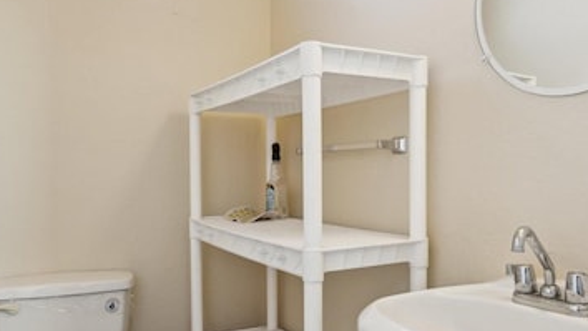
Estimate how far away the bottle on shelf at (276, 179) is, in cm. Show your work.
Endpoints: (274, 142), (277, 218)
Physical size ≈ 30.1 cm
Apparent size = sqrt((277 - 274)^2 + (218 - 142)^2) = 76 px
Focal length ≈ 490 px
Distance from the camera = focal length * physical size / apparent size = 490 * 30.1 / 76 = 194.1 cm
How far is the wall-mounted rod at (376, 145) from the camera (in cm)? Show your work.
Endpoints: (294, 149), (407, 148)
Physical size ≈ 33.8 cm
Apparent size = sqrt((407 - 294)^2 + (149 - 148)^2) = 113 px
Distance from the camera = focal length * physical size / apparent size = 490 * 33.8 / 113 = 146.6 cm
